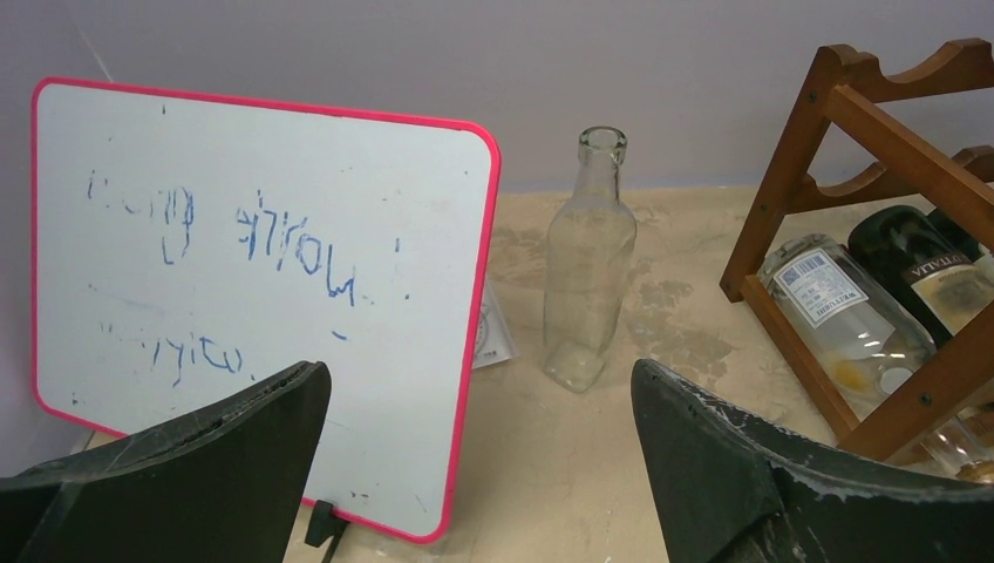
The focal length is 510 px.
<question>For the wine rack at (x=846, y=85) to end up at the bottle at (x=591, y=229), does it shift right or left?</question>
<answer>left</answer>
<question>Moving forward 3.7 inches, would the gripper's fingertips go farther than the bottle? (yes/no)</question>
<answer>No</answer>
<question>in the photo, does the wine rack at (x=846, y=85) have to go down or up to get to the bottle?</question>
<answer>down</answer>
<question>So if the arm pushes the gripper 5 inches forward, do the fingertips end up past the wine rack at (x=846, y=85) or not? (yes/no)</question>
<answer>No</answer>
